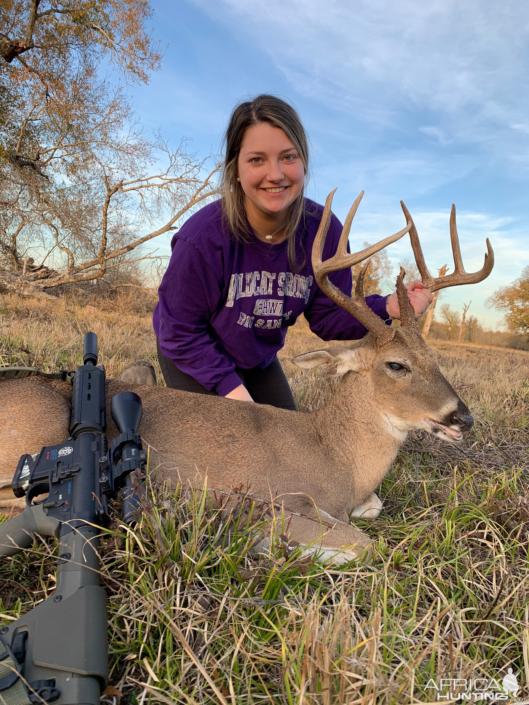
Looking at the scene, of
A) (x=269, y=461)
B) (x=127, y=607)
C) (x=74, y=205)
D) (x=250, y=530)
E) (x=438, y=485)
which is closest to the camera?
(x=127, y=607)

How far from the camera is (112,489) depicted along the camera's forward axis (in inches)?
79.9

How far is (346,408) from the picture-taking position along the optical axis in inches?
131

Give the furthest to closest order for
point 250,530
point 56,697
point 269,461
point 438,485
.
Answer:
point 438,485, point 269,461, point 250,530, point 56,697

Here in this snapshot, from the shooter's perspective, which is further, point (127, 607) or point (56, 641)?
point (127, 607)

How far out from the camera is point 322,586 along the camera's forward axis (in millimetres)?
2098

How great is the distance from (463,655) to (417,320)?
7.76 ft

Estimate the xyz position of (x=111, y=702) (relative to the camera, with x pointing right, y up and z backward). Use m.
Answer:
(-0.47, -1.09, -1.43)

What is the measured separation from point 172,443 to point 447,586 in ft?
5.40

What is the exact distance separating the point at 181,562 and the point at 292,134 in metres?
3.01

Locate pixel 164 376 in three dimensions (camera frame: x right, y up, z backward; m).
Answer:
(-0.90, -0.21, -4.16)

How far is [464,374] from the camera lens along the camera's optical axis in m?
7.01

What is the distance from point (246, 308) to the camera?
12.6 feet

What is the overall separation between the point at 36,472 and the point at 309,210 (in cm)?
316

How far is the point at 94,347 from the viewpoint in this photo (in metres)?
2.98

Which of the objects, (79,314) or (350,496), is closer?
(350,496)

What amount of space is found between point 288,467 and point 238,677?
1.40 metres

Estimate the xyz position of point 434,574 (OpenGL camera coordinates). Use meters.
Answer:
(0.86, -1.12, -2.32)

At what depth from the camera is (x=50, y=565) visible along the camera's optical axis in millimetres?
2057

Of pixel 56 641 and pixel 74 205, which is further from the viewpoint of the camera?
pixel 74 205

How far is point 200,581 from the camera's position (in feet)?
6.37

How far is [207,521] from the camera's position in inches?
86.5

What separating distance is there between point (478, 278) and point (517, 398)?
8.88ft
